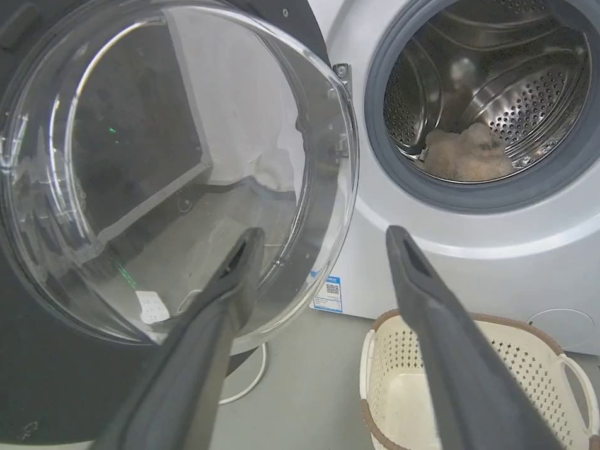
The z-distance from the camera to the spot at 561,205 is 42.2 centimeters.
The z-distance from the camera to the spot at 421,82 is 72.8 centimeters.
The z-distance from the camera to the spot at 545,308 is 50.5 centimeters.
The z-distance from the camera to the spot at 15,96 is 17.3 centimeters.
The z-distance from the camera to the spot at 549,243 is 44.9 centimeters.
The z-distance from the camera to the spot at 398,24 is 38.2 centimeters.
